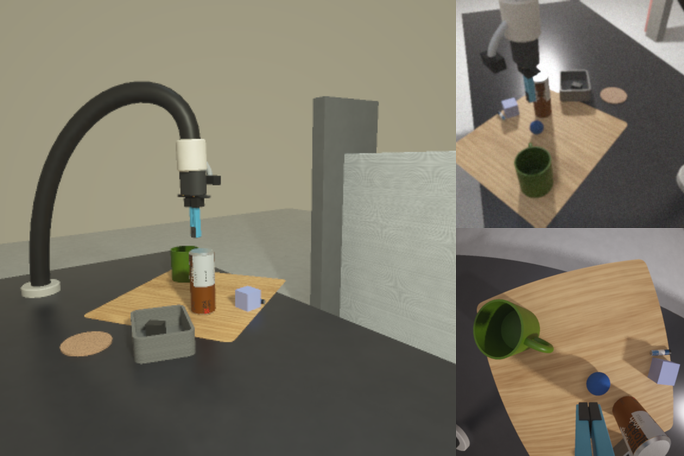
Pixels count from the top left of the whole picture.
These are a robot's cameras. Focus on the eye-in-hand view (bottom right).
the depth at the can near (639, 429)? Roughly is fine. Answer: 159 mm
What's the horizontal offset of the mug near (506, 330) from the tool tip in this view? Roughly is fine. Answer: left by 136 mm
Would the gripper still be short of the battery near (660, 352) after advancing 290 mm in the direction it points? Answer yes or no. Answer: no
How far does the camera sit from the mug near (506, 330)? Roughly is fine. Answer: 252 mm
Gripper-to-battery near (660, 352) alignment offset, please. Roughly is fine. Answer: right by 143 mm, then up by 29 mm
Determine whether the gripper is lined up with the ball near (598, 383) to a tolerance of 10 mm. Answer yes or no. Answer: no
